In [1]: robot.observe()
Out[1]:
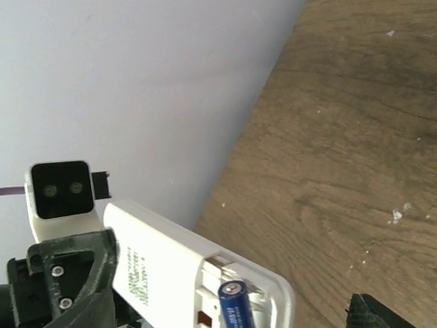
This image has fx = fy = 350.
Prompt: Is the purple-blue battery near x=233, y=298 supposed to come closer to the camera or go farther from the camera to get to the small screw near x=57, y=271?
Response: farther

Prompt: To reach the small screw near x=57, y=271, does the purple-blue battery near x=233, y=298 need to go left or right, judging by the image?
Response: left

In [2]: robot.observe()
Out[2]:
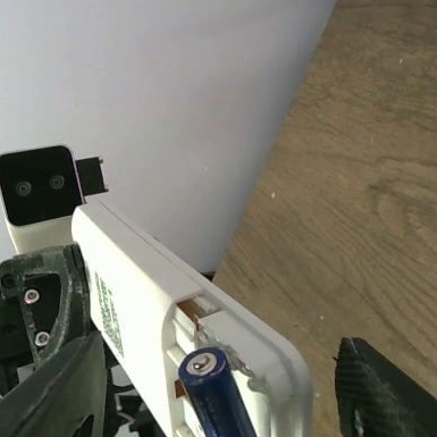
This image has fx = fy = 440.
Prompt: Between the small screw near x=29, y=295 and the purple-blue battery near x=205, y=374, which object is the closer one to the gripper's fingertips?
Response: the purple-blue battery

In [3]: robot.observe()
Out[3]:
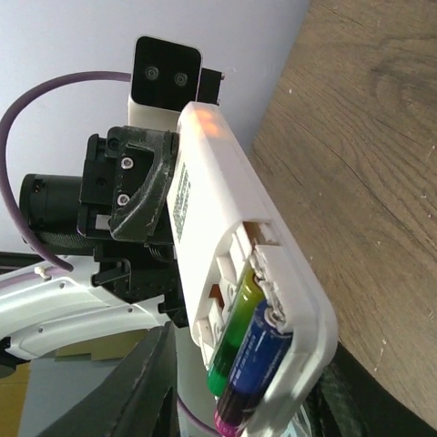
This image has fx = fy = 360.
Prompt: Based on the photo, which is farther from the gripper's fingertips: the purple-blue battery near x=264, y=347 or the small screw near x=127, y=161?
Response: the small screw

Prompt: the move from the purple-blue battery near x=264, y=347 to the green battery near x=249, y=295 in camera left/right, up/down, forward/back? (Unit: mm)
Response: 3 mm left; 9 mm up; 10 mm forward

